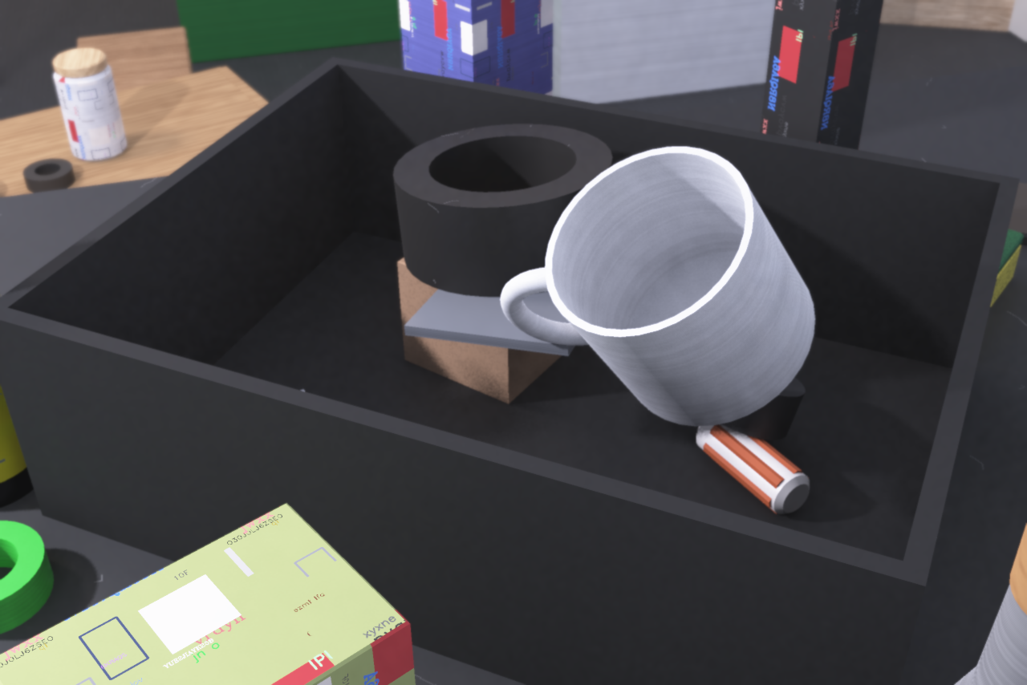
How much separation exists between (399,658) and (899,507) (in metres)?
0.34

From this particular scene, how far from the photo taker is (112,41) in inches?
91.23

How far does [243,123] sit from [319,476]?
0.26 metres

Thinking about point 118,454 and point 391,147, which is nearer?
point 118,454

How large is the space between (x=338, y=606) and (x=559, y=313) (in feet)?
0.89

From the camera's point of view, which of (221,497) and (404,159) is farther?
(404,159)

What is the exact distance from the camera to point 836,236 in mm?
676

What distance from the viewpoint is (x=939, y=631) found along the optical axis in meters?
0.54

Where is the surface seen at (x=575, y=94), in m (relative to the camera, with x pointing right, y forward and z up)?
(0.140, 2.787, 0.557)

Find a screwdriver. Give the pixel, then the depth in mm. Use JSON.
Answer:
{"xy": [756, 467], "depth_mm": 595}

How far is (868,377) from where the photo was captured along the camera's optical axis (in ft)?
2.25

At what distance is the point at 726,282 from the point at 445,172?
0.24 metres

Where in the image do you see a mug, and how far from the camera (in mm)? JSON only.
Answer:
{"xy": [661, 268], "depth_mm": 570}

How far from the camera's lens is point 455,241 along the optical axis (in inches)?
23.69

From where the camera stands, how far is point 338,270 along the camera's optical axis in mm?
779

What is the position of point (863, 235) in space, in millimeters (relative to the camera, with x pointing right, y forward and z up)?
(189, 669, 58)

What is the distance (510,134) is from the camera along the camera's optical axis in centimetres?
67.0

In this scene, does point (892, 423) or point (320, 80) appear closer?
point (892, 423)

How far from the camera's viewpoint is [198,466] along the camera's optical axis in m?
0.53
